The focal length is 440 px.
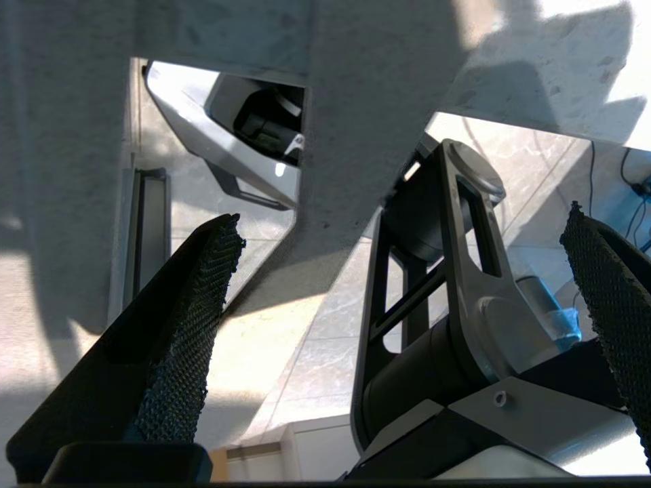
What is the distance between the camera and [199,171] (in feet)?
3.643

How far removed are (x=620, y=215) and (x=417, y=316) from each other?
158.0cm

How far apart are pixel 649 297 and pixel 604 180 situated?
5.503ft

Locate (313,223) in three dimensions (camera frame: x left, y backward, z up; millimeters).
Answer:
(2, -91, 4)

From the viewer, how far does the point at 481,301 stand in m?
0.370

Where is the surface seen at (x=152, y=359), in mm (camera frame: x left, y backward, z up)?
(29, -76, -20)

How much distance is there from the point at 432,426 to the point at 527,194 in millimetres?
1323

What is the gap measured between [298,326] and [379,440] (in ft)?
0.915

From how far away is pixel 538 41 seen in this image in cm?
7.6

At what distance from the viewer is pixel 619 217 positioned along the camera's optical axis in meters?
1.623

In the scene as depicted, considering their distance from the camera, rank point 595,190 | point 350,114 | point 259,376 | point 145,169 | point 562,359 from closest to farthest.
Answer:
point 350,114, point 259,376, point 562,359, point 145,169, point 595,190

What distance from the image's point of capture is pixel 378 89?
0.229ft

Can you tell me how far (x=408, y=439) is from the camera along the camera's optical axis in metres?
0.308

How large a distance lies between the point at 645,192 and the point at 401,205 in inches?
55.49

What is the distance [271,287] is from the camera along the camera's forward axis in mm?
106

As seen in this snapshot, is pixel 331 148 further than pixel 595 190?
No

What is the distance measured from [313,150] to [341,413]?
2715 mm

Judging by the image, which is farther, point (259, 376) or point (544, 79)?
point (259, 376)

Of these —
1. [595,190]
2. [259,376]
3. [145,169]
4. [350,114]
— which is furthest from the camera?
[595,190]

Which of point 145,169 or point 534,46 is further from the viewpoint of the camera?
point 145,169

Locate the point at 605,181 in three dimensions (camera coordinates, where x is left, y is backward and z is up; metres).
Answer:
(-0.993, -1.465, 0.223)

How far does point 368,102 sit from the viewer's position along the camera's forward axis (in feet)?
0.233

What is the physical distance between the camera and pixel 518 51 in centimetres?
7.7
